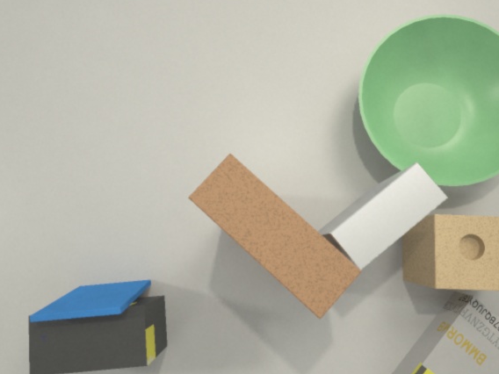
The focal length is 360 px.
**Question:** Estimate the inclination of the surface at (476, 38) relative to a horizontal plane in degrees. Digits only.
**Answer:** 61

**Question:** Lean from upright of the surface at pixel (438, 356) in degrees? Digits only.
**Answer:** 76

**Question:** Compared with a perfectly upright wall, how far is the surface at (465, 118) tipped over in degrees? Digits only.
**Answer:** 83

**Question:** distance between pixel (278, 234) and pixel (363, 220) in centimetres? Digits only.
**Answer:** 7

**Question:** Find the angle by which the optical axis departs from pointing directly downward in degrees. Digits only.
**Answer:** 10

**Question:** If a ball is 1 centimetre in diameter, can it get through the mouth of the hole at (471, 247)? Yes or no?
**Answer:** Yes.

